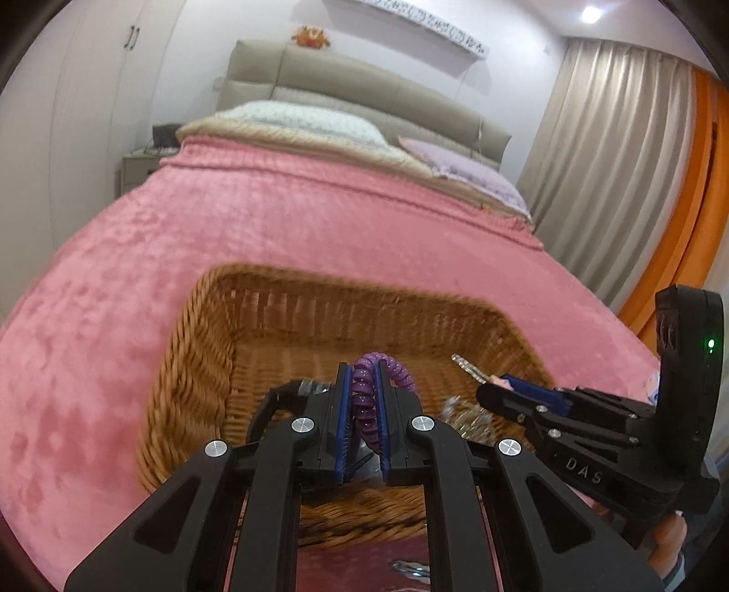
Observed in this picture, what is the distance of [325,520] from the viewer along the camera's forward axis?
86mm

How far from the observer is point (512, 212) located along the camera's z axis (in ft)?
4.207

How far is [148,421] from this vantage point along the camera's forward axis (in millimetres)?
89

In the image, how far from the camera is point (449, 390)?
236mm

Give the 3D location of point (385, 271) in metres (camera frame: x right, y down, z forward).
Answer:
(0.030, -0.044, 0.412)

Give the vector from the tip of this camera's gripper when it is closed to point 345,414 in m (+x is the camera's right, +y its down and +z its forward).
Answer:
(-0.006, 0.001, -0.046)

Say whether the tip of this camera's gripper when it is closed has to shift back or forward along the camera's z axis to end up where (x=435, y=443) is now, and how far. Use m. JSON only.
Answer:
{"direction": "back", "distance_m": 0.063}

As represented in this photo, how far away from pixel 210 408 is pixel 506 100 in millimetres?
2474

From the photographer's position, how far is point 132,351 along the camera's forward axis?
165 millimetres

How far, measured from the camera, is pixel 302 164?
0.814m

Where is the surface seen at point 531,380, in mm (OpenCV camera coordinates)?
(152, 72, 216)

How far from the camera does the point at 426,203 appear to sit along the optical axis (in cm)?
93.9

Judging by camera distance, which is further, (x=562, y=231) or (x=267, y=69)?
(x=562, y=231)

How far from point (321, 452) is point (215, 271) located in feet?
0.545

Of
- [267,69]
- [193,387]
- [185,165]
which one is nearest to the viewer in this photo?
[193,387]

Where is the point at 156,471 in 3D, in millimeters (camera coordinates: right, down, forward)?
(-85, 70, 74)

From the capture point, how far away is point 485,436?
0.608ft

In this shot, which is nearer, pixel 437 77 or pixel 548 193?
pixel 437 77

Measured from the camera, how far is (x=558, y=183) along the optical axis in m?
1.669

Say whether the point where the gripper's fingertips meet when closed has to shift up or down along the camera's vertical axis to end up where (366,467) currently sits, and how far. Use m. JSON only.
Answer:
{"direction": "down", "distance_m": 0.056}

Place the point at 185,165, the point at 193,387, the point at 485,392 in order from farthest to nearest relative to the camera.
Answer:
the point at 185,165 > the point at 485,392 > the point at 193,387

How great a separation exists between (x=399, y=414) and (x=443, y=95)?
1958 millimetres

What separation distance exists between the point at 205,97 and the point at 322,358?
181.9cm

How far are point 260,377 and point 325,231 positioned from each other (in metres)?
0.332

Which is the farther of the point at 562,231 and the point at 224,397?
the point at 562,231

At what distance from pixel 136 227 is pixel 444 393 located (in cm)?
45.5

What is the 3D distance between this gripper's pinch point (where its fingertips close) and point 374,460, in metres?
0.053
